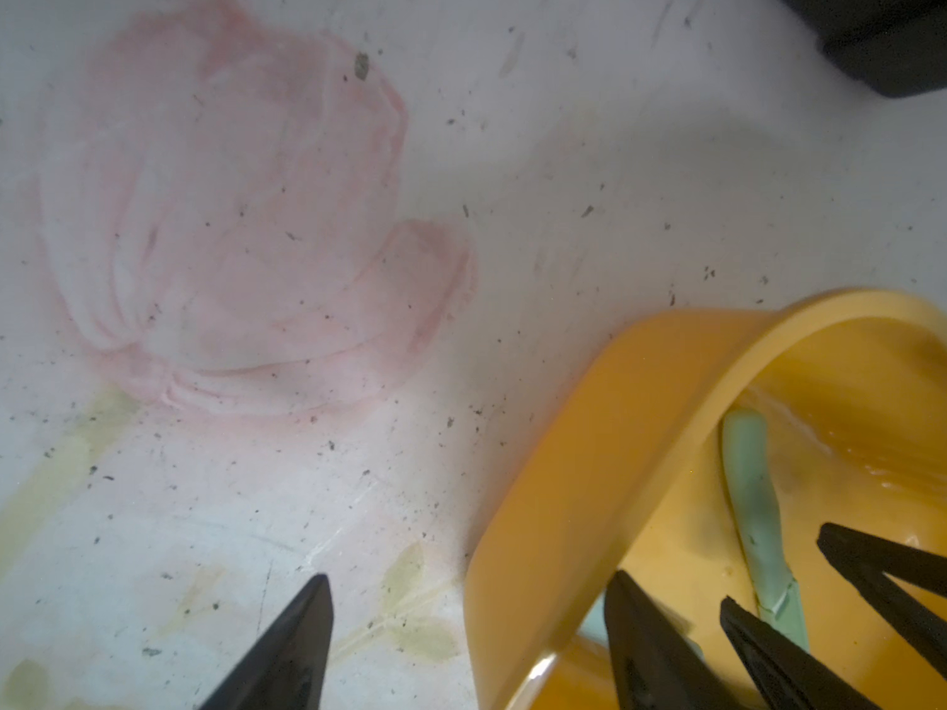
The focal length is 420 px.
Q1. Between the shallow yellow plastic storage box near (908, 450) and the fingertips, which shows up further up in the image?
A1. the shallow yellow plastic storage box near (908, 450)

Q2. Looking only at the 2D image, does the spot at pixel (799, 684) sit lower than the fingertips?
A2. yes

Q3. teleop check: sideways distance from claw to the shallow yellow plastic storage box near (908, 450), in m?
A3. 0.18 m to the right

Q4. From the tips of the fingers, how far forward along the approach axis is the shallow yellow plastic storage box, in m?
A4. 0.07 m

